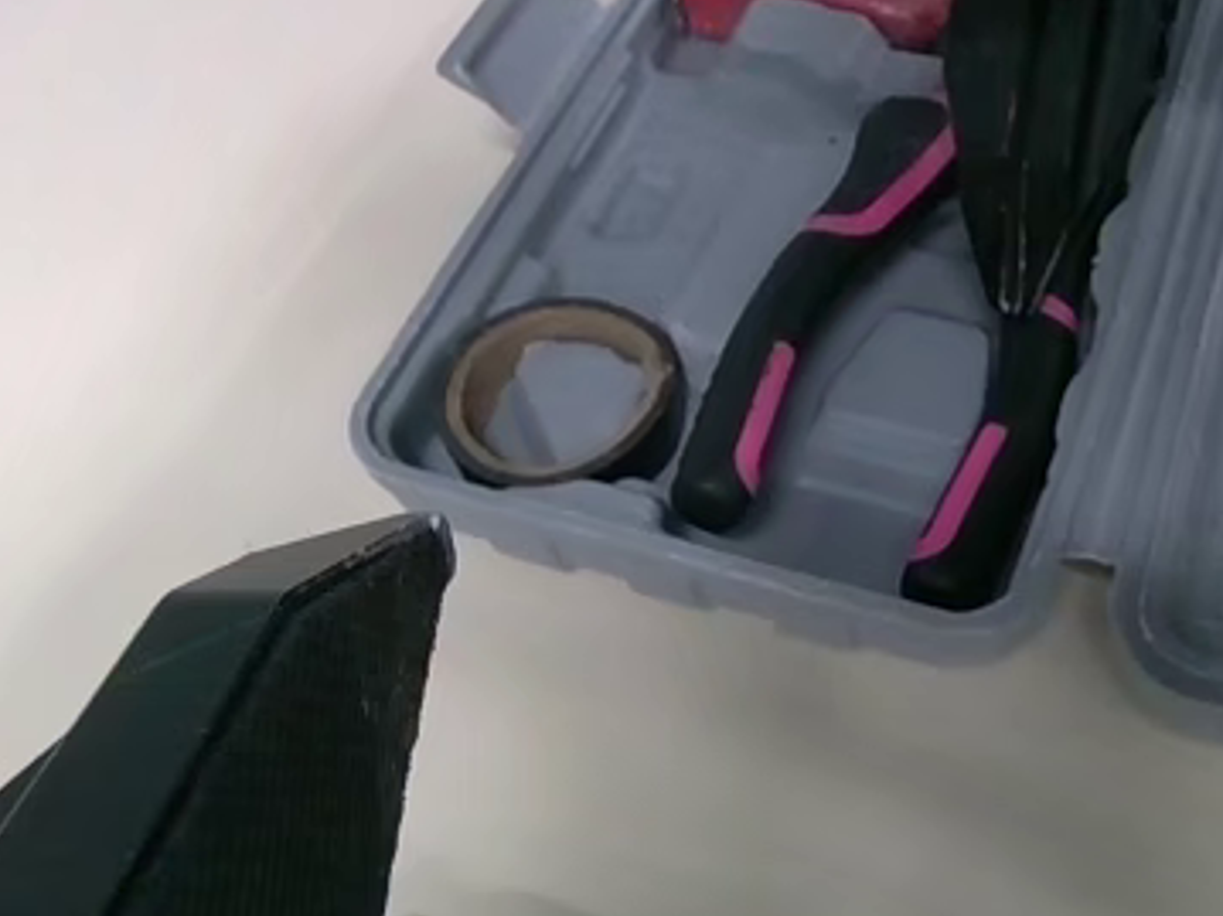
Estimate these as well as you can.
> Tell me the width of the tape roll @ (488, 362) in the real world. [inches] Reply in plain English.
For the tape roll @ (488, 362), the width is 1.7 inches.
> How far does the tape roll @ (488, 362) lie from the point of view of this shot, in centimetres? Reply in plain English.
Seen from the camera, the tape roll @ (488, 362) lies at a depth of 24.4 centimetres.
